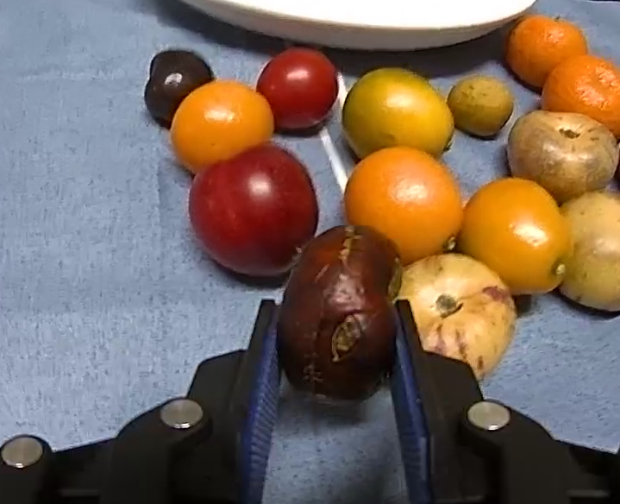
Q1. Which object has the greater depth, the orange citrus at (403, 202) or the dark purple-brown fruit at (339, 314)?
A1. orange citrus

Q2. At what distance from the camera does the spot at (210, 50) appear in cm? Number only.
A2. 22.7

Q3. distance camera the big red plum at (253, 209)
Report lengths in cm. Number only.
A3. 14.6

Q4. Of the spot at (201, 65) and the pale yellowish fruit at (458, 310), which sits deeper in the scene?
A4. spot at (201, 65)

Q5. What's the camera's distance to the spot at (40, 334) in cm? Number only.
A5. 14.5

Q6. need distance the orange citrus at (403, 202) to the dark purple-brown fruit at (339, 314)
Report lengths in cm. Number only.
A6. 6.4

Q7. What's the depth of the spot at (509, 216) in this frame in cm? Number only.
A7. 15.3

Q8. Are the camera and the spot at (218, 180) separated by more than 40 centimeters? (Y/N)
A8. N

